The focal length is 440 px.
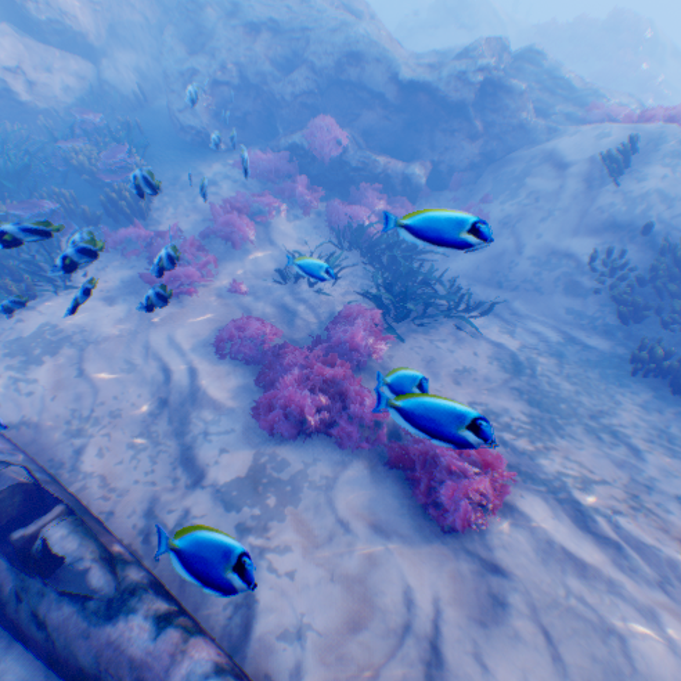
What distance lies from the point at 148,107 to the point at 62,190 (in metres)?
5.83

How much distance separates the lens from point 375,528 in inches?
208

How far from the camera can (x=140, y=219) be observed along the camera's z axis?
11121mm

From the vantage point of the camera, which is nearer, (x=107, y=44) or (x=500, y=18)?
(x=107, y=44)

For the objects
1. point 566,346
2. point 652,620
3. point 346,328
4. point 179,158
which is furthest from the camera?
point 179,158

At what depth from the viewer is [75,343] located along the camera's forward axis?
316 inches

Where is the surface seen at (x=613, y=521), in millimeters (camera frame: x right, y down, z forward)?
(3207, 2117, 5436)

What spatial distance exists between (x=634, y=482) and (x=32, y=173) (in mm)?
14157

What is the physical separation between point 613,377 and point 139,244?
10.7m

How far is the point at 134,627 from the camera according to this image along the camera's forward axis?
3899mm

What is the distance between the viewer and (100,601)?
4.07 meters

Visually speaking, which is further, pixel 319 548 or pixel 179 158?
pixel 179 158

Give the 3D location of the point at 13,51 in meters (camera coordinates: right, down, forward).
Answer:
(-9.72, -8.56, 12.44)

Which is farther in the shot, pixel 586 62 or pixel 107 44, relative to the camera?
pixel 586 62

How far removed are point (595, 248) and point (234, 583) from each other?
10636mm

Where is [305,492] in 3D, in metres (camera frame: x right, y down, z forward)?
(-0.47, 1.94, 5.78)

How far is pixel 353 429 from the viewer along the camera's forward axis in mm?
6358

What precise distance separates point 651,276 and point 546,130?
6117mm

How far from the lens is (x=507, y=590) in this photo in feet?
14.8

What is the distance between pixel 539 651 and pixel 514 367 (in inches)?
204

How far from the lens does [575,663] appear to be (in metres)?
3.97

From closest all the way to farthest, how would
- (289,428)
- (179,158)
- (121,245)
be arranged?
1. (289,428)
2. (121,245)
3. (179,158)

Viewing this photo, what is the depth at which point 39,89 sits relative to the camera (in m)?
13.1
